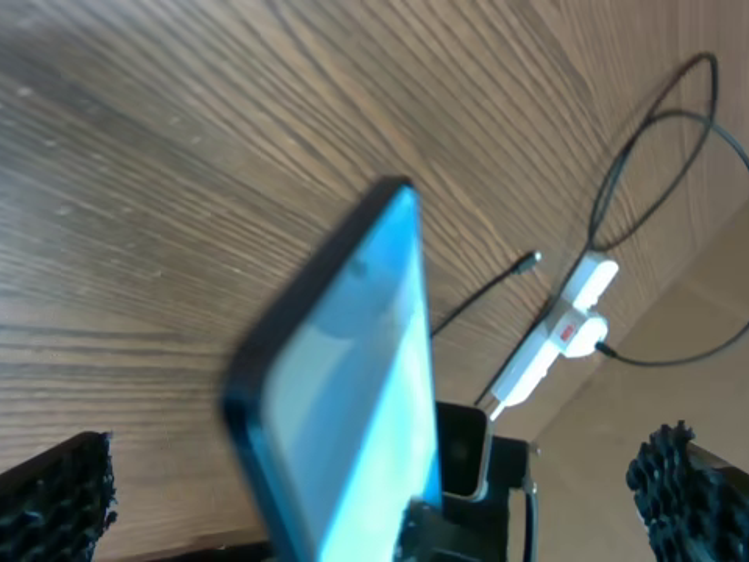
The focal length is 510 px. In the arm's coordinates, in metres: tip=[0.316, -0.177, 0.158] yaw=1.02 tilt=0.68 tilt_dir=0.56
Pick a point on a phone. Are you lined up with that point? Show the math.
Phone: at (326, 397)
Spot straight below the gripper: (346, 447)
Offset right in the image ≈ -0.002 m
Offset up in the image ≈ 0.015 m
Image right, in the arm's axes = (cos(yaw), sin(yaw)) = (cos(1.02), sin(1.02)) = (0.523, 0.852)
Image up, in the arm's axes = (-sin(yaw), cos(yaw)) = (-0.852, 0.523)
Move = offset right × image right + offset up × image up = -0.002 × (0.523, 0.852) + 0.015 × (-0.852, 0.523) = (-0.014, 0.006) m
New position = tip + move = (0.316, -0.177) + (-0.014, 0.006) = (0.302, -0.171) m
Distance to move = √((-0.014)² + 0.006²) = 0.015 m
Lined up (within 0.02 m)? 0.015 < 0.02, so yes
